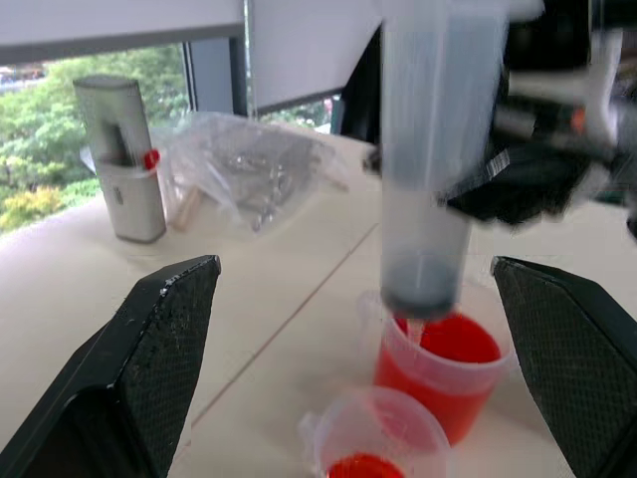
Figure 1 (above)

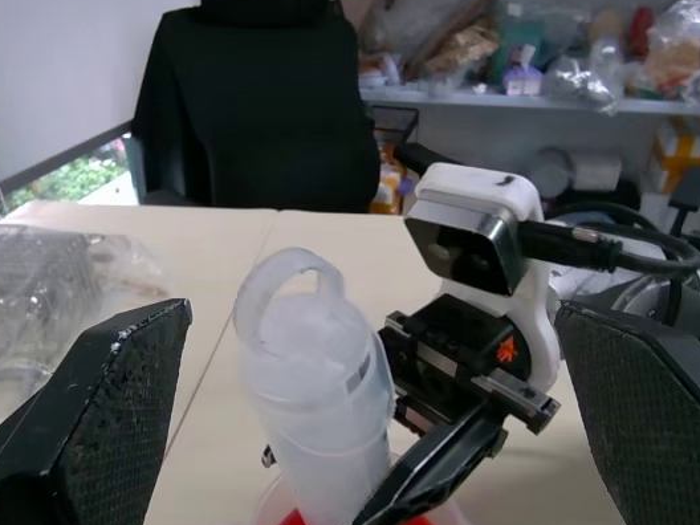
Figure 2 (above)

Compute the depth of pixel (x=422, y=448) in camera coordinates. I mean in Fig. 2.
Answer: 7.6 inches
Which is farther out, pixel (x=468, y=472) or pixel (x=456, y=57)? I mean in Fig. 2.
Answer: pixel (x=456, y=57)
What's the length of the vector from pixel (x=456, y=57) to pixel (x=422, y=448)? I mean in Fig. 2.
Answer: 55.0 inches
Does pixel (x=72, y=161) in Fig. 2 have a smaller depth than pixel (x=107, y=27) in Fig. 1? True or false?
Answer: false
